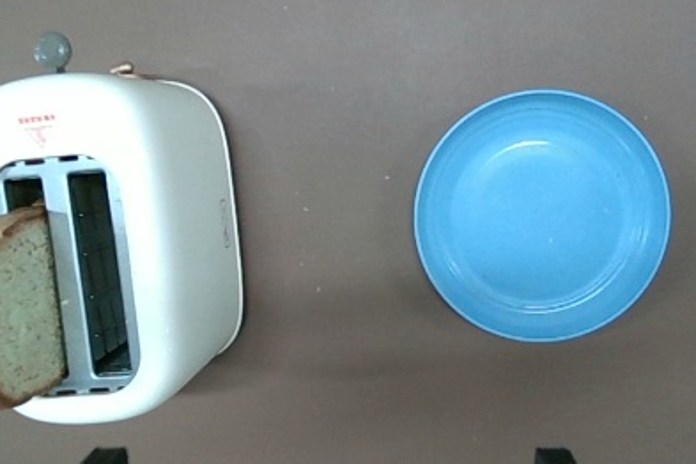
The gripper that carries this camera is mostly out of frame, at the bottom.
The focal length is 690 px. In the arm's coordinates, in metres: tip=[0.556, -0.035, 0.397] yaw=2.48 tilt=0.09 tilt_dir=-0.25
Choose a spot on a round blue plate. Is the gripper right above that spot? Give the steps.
Round blue plate: at (542, 199)
Going straight down, the gripper lands at: (408, 216)
Error right in the image ≈ 0.109 m
Error up in the image ≈ 0.014 m
Image right, in the arm's axes = (cos(yaw), sin(yaw)) = (cos(2.48), sin(2.48)) = (-0.789, 0.614)
Image up, in the arm's axes = (-sin(yaw), cos(yaw)) = (-0.614, -0.789)
Move = error right × image right + error up × image up = 0.109 × (-0.789, 0.614) + 0.014 × (-0.614, -0.789) = (-0.095, 0.056) m
New position = tip + move = (0.556, -0.035) + (-0.095, 0.056) = (0.461, 0.021) m
Length of the move = √((-0.095)² + 0.056²) = 0.110 m
Lined up (within 0.02 m)? 0.110 ≥ 0.02, so no
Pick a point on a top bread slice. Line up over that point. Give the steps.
Top bread slice: at (0, 305)
Going straight down, the gripper lands at: (408, 216)
Error right in the image ≈ -0.212 m
Error up in the image ≈ -0.017 m
Image right, in the arm's axes = (cos(yaw), sin(yaw)) = (cos(2.48), sin(2.48)) = (-0.789, 0.614)
Image up, in the arm's axes = (-sin(yaw), cos(yaw)) = (-0.614, -0.789)
Move = error right × image right + error up × image up = -0.212 × (-0.789, 0.614) + (-0.017) × (-0.614, -0.789) = (0.178, -0.117) m
New position = tip + move = (0.556, -0.035) + (0.178, -0.117) = (0.734, -0.152) m
Length of the move = √(0.178² + (-0.117)²) = 0.213 m
Lined up before the move (within 0.02 m)? 0.213 ≥ 0.02, so no
